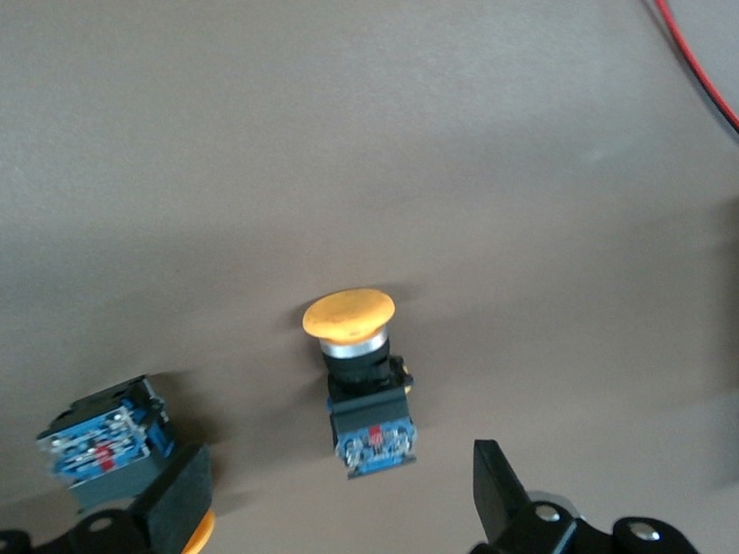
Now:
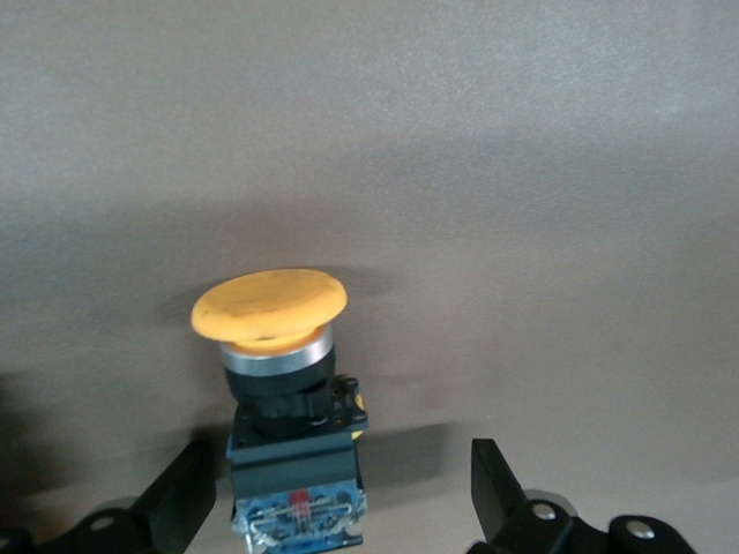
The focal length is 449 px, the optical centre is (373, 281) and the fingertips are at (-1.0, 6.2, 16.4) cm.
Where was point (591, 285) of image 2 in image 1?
[555, 279]
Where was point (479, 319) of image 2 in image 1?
[480, 310]
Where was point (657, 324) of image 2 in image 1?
[606, 301]
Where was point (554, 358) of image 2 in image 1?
[534, 331]
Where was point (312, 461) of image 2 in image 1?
[382, 407]
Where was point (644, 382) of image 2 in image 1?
[601, 342]
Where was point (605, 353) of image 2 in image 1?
[570, 324]
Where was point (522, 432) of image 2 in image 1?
[517, 384]
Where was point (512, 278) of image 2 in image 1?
[499, 281]
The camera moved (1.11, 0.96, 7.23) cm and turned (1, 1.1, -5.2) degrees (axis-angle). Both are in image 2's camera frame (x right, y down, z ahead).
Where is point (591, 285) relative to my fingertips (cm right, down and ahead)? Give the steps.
Match in image 1: (555, 279)
Lens distortion: small
Corrected for the turn = (555, 279) rotated by (-1, -1.1, 5.2) degrees = (544, 303)
Parallax in x = 544 − 591 = -47 px
Pixels from centre = 544 − 373 = 171 px
Depth = (focal length × move right − pixels from centre × move ahead) / parallax = (449 × 1.11 − 171 × 7.23) / (-47) = (498.39 − 1236.33) / (-47) = -737.94 / (-47) = 15.7 cm
Right of the camera = (x − centre x) × depth / focal length = (591 − 373) × 15.7 / 449 = 7.6 cm
Down from the camera = (y − centre y) × depth / focal length = (285 − 281) × 15.7 / 449 = 0.1 cm
Offset = (right, down, depth) − fingertips = (7.6, 0.1, 15.7) − (-1.0, 6.2, 16.4) = (8.6, -6.1, -0.7) cm
If I closed now, would that point be between the fingertips? no
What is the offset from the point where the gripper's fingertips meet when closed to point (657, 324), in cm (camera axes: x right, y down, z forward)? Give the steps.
Match in image 1: (606, 301)
Lens distortion: small
Corrected for the turn = (606, 301) rotated by (-1, -1.1, 5.2) degrees = (592, 329)
Parallax in x = 592 − 657 = -65 px
Pixels from centre = 592 − 373 = 219 px
Depth = (focal length × move right − pixels from centre × move ahead) / parallax = (449 × 1.11 − 219 × 7.23) / (-65) = (498.39 − 1583.37) / (-65) = -1084.98 / (-65) = 16.7 cm
Right of the camera = (x − centre x) × depth / focal length = (657 − 373) × 16.7 / 449 = 10.6 cm
Down from the camera = (y − centre y) × depth / focal length = (324 − 281) × 16.7 / 449 = 1.6 cm
Offset = (right, down, depth) − fingertips = (10.6, 1.6, 16.7) − (-1.0, 6.2, 16.4) = (11.6, -4.6, 0.3) cm
If I closed now, would that point be between the fingertips? no
